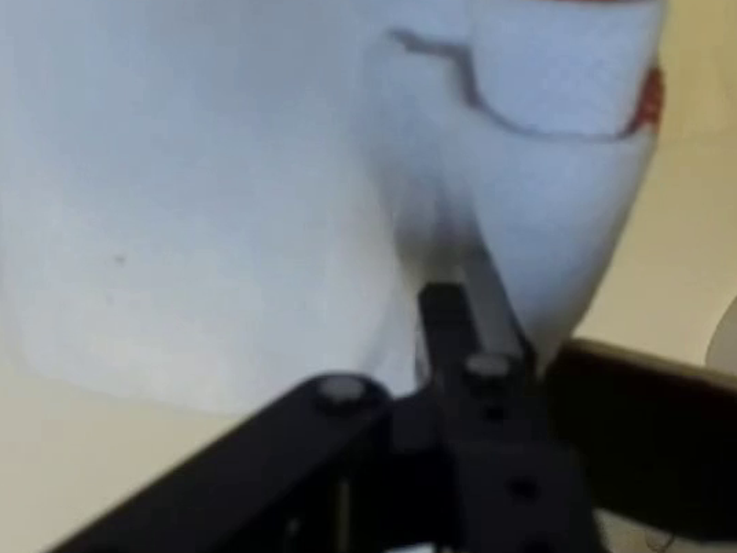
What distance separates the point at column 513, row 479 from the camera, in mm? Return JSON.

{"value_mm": 102}

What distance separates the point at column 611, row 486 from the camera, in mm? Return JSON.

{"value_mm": 135}

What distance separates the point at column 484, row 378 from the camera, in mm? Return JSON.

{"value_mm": 127}

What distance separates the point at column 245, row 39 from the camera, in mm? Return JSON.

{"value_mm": 189}

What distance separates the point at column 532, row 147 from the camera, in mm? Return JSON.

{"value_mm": 149}

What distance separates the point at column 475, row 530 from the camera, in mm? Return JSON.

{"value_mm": 95}

